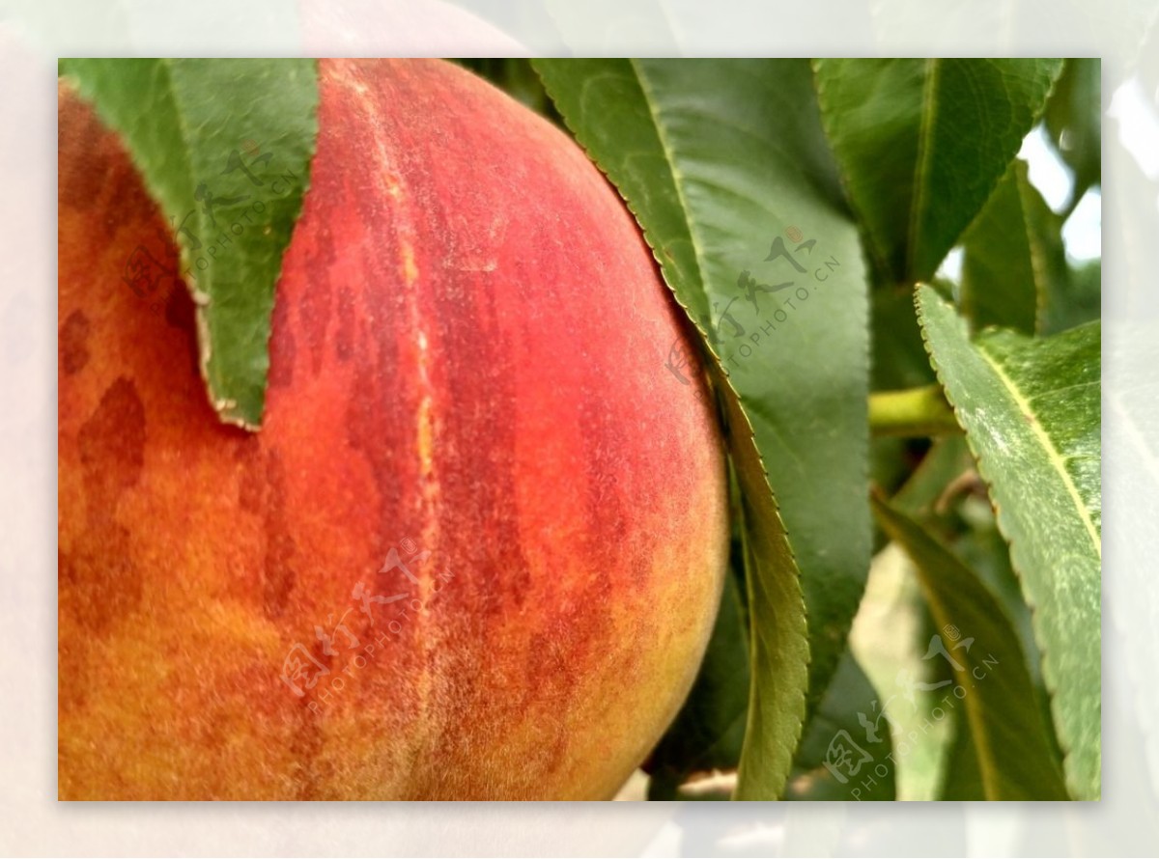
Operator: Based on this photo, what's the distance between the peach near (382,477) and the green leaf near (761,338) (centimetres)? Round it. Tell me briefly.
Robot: Close to 5 cm.
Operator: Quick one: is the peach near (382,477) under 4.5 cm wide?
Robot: no
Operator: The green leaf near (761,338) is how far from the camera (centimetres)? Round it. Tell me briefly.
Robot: Maybe 20 cm.
